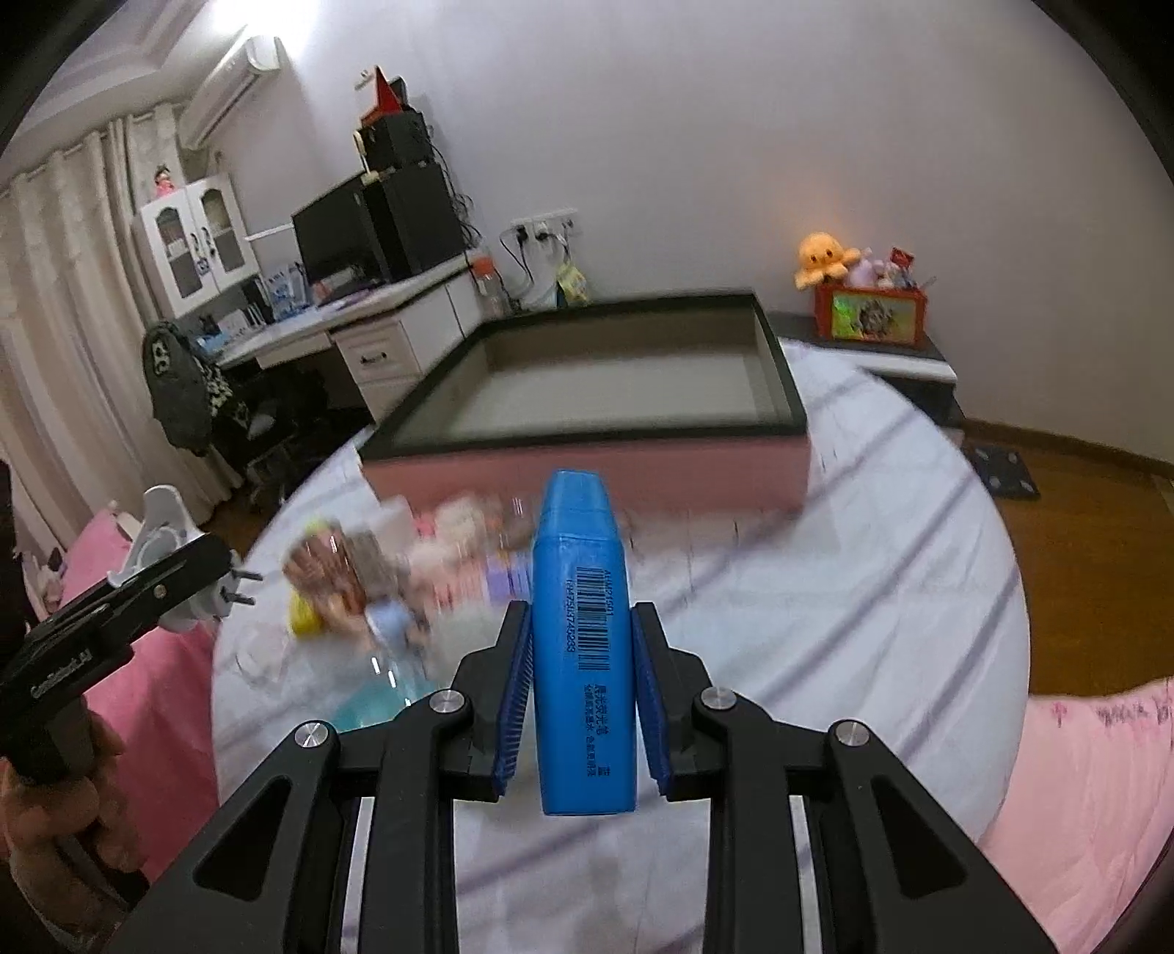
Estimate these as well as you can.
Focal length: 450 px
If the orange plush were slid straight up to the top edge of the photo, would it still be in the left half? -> no
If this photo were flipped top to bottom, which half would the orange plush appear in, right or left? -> right
